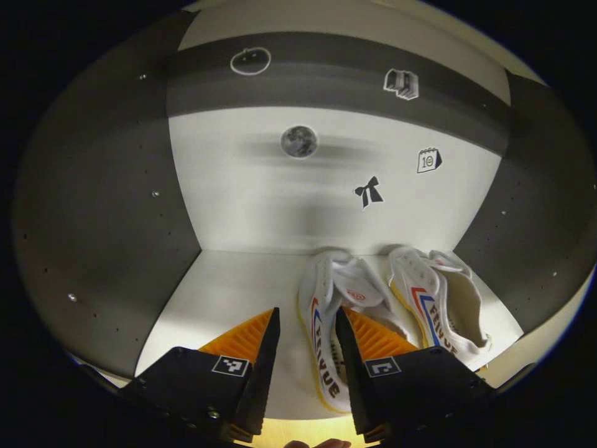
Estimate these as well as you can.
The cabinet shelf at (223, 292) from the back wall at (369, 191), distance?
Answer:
Around 9.4 inches
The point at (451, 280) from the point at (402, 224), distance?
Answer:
Around 5.7 inches
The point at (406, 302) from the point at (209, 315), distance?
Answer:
Around 9.0 inches
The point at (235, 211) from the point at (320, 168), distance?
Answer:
Around 5.0 inches
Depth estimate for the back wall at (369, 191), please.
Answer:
Around 9.6 inches
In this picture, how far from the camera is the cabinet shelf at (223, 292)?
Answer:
Around 9.0 inches
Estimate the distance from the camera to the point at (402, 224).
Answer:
Around 11.1 inches
